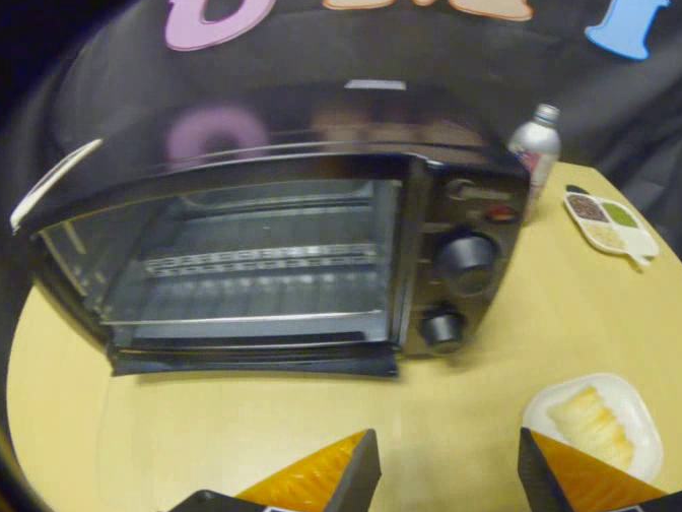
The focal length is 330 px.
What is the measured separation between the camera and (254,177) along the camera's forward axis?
0.481 feet

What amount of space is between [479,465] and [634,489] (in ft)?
0.59

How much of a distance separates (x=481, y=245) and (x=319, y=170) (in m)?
0.09

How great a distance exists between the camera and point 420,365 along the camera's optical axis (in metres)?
0.26

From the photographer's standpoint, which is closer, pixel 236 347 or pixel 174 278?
pixel 236 347

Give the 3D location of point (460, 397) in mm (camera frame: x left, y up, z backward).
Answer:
(-93, -133, -237)

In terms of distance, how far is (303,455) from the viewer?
0.22 m

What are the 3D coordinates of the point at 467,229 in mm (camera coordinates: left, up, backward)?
(-60, 16, -154)

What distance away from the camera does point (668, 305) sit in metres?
0.28

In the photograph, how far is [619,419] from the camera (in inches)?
6.71

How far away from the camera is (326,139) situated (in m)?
0.15

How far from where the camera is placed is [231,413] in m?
0.25

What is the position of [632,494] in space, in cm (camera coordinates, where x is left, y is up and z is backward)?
(-7.7, -7.9, -4.2)

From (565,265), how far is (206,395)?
1.427ft

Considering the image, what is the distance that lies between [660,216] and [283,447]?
1045 millimetres

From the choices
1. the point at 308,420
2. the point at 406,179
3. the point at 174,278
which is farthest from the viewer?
the point at 174,278

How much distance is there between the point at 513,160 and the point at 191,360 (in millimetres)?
288

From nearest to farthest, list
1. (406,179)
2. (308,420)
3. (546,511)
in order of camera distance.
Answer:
1. (546,511)
2. (406,179)
3. (308,420)

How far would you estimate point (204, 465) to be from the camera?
0.695ft

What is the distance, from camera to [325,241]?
1.159 feet

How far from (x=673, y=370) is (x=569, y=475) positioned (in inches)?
12.93

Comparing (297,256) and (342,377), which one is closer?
(342,377)

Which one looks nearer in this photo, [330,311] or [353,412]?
[353,412]
